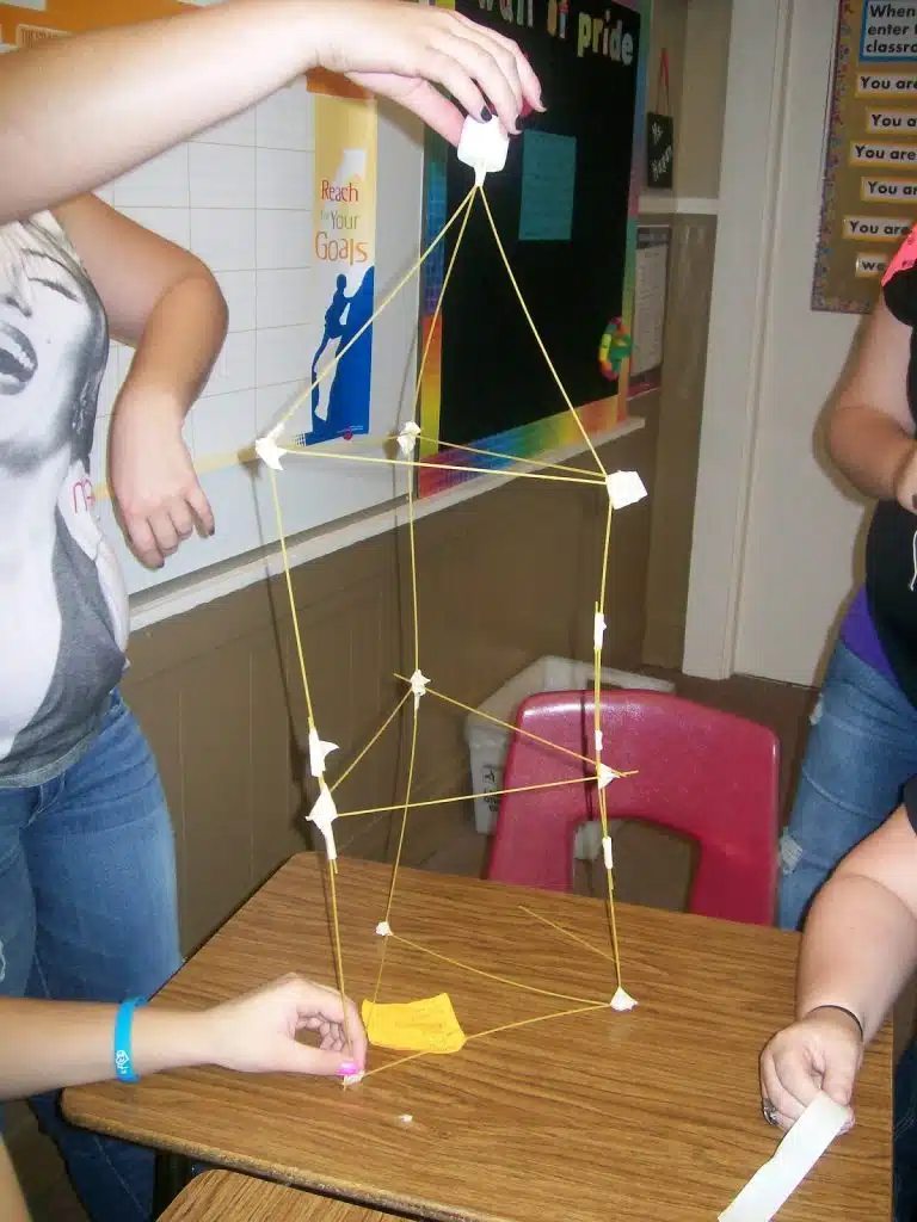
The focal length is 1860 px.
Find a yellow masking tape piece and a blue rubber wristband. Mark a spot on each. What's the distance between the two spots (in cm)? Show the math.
Yellow masking tape piece: pixel (414, 1025), depth ≈ 144.9 cm
Blue rubber wristband: pixel (124, 1040), depth ≈ 136.4 cm
Offset in the image plane ≈ 21.1 cm
Depth offset = 144.9 − 136.4 = 8.5 cm
Distance = √(offset in the image plane² + depth offset²) = √(21.1² + 8.5²) = 22.7 cm
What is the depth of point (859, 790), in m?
1.734
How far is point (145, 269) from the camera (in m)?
1.573
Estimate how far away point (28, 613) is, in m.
1.425
